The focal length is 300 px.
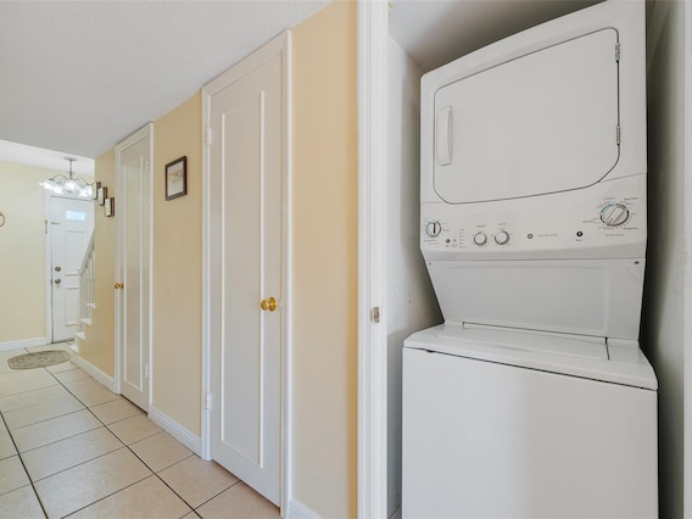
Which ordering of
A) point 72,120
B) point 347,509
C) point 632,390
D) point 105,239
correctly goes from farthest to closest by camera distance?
point 105,239 > point 72,120 > point 347,509 > point 632,390

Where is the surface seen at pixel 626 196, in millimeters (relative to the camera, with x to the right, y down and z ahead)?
(787, -176, 845)

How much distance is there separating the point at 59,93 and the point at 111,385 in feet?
7.91

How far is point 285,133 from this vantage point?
1388mm

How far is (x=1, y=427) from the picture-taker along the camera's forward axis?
2.19 meters

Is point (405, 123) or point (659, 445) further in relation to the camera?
point (405, 123)

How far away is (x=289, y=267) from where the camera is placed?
1373mm

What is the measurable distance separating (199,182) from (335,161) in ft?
3.66

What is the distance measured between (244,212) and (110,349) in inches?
94.0

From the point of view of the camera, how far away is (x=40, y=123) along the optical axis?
2379 mm

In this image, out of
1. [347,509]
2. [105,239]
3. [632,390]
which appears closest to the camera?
[632,390]

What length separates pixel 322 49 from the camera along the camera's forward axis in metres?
1.28

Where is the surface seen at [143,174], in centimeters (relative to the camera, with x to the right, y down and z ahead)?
(-161, -67, 244)

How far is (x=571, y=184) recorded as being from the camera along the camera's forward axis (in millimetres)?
918

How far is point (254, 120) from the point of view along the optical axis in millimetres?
1561

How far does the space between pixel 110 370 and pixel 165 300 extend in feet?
4.54

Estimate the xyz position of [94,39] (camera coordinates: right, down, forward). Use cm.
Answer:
(-119, -104, 146)

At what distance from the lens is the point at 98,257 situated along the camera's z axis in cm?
317

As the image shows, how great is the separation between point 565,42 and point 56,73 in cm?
247

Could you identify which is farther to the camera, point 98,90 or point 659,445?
point 98,90

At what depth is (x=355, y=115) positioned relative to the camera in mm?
1172

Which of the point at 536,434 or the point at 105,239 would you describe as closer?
the point at 536,434

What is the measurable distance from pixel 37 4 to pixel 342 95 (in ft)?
4.31
